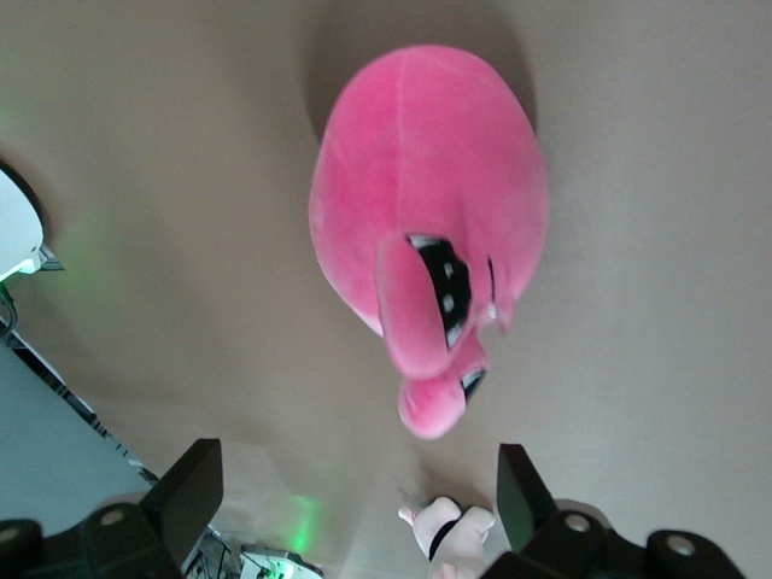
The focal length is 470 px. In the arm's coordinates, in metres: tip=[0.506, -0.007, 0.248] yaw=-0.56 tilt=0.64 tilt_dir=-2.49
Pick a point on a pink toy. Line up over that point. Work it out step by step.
Pink toy: at (427, 210)
Spot straight below the gripper: (394, 364)
Offset right in the image ~ 0.004 m
Offset up in the image ~ 0.047 m
Image right, in the arm's axes = (cos(yaw), sin(yaw)) = (cos(-0.56), sin(-0.56)) = (0.847, -0.531)
Image up, in the arm's axes = (-sin(yaw), cos(yaw)) = (0.531, 0.847)
Move = offset right * image right + offset up * image up = 0.004 * (0.847, -0.531) + 0.047 * (0.531, 0.847) = (0.028, 0.038) m
New position = tip + move = (0.506, -0.007) + (0.028, 0.038) = (0.534, 0.031) m
Distance to move = sqrt(0.028**2 + 0.038**2) = 0.047 m
Already lined up (within 0.02 m)? 0.047 >= 0.02, so no
